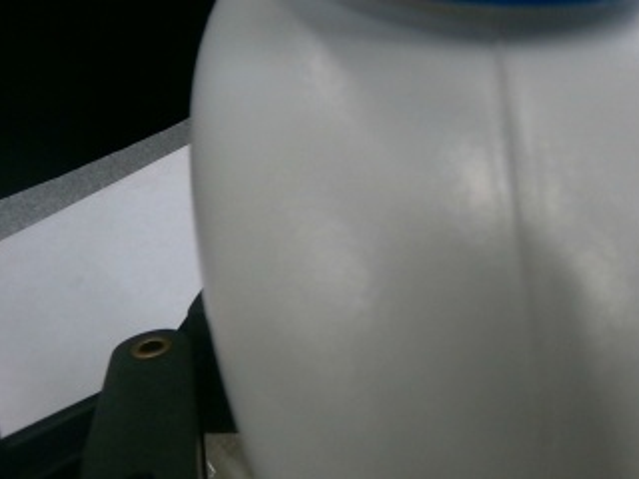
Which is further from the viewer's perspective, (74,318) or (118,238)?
(118,238)

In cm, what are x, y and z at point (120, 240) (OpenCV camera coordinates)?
(-17.2, 0.1, 39.4)

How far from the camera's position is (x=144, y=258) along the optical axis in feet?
1.25

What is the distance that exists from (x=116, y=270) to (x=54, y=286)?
4.6 centimetres

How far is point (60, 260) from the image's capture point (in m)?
0.38

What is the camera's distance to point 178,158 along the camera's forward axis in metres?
0.47

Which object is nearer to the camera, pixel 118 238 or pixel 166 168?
pixel 118 238

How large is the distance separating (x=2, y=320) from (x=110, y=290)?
0.245 feet

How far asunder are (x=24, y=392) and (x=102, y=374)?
4.8 cm

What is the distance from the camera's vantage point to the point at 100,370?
1.028ft

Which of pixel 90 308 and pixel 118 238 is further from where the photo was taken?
pixel 118 238

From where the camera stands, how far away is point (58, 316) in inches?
13.52

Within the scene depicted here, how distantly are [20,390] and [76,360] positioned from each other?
3.5cm

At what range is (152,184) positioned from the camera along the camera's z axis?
44.2cm

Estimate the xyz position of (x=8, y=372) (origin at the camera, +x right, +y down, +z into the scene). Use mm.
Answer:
(-212, 91, 315)

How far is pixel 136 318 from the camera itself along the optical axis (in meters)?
0.34

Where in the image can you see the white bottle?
(480,248)

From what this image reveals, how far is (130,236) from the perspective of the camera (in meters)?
0.40
